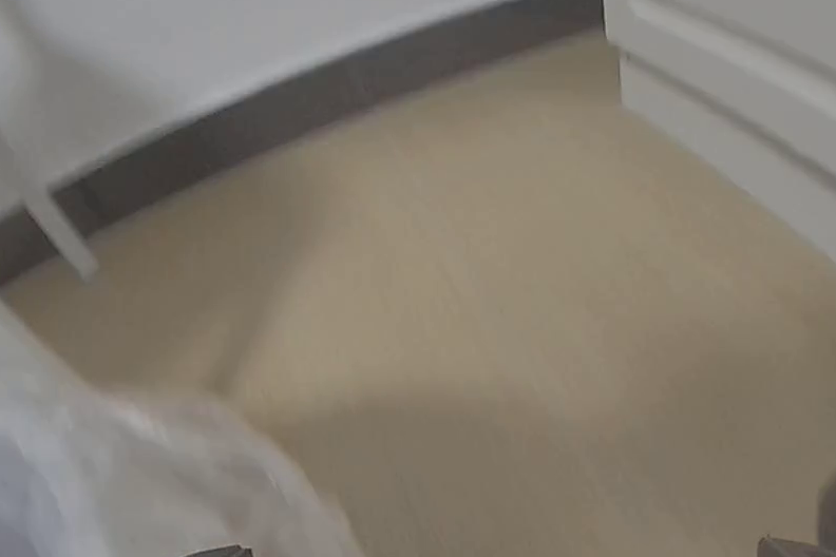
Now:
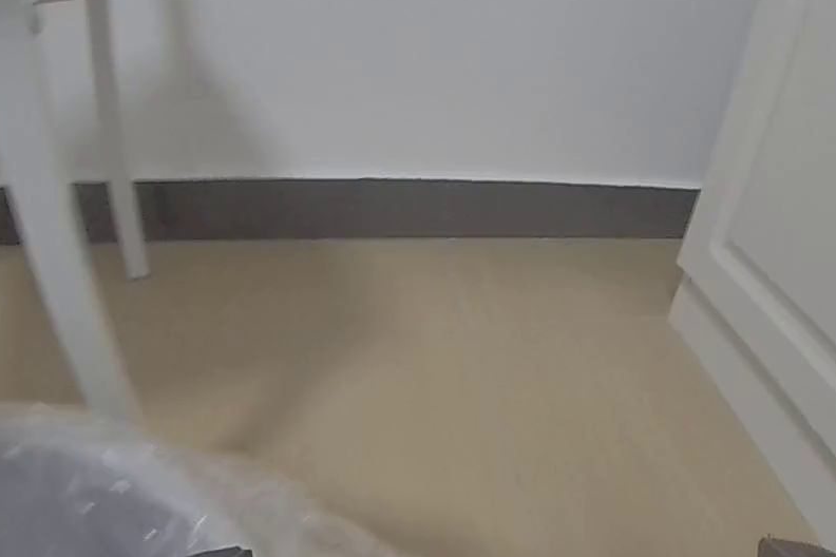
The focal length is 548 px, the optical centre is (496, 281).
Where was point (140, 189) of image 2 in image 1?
[57, 193]
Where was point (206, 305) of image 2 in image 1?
[159, 271]
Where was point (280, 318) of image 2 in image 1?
[229, 252]
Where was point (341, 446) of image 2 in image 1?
[316, 347]
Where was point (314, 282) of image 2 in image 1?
[253, 205]
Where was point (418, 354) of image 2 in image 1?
[371, 230]
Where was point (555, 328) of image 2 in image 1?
[505, 153]
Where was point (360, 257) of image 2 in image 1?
[292, 164]
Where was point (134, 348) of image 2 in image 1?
[105, 340]
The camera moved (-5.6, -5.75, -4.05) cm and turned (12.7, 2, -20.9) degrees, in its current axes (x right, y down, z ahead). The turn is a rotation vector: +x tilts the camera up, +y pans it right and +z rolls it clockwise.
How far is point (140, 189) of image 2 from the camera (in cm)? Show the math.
Same point in image 1: (57, 193)
Lens distortion: too large to triangulate
Depth by eye ≈ 63.7 cm
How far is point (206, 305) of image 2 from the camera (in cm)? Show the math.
Same point in image 1: (159, 271)
Lens distortion: too large to triangulate
Depth by eye ≈ 59.7 cm
